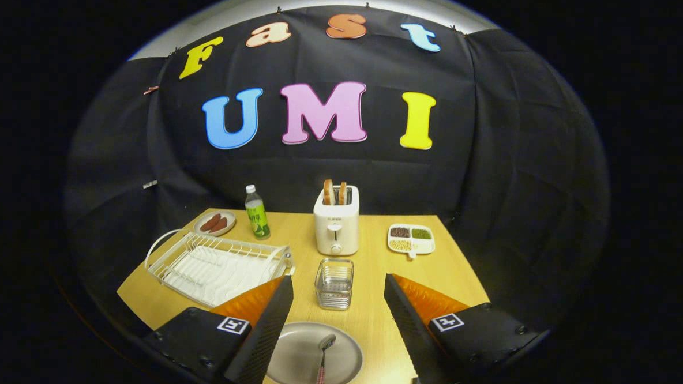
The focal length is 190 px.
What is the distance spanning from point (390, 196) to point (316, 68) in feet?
2.428

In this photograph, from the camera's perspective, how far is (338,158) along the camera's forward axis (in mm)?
782

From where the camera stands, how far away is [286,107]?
686 millimetres

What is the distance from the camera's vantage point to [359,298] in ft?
1.225

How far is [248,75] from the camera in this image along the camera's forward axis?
60.7 centimetres

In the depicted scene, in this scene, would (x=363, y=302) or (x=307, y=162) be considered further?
(x=307, y=162)

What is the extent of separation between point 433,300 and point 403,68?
35.76 inches

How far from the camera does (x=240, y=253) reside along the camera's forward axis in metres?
0.506

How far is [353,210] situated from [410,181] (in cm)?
46.5

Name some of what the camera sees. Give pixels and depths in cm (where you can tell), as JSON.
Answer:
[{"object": "dish rack", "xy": [216, 267], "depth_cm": 43.3}, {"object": "basket", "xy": [334, 284], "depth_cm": 38.8}, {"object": "spoon", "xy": [322, 364]}, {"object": "table", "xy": [462, 277], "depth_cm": 39.0}]

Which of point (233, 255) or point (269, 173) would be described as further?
point (269, 173)

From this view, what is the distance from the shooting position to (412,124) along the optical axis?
731 mm

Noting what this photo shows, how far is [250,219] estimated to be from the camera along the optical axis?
1.884 feet

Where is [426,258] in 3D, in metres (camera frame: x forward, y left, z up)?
(0.494, -0.255, -0.225)

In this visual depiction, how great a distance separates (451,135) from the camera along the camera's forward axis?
750 mm

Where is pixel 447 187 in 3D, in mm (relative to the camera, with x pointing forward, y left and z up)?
(858, -542, 34)

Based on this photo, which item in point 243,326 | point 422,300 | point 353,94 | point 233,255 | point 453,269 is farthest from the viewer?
point 353,94

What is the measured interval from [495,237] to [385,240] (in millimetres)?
606
